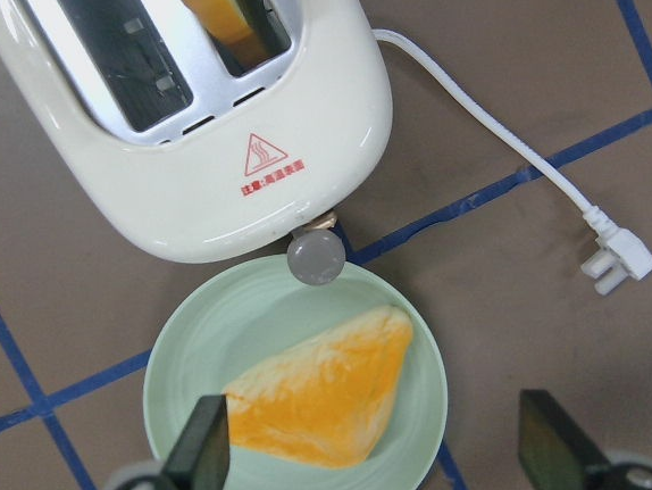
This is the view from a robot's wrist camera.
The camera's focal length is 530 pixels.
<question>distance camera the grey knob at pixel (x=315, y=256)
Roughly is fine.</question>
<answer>22 cm</answer>
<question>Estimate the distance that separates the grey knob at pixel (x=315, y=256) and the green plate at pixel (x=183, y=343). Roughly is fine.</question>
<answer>18 cm</answer>
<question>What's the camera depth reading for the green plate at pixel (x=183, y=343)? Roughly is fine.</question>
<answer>35 cm</answer>
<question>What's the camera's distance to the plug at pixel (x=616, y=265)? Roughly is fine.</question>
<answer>35 cm</answer>
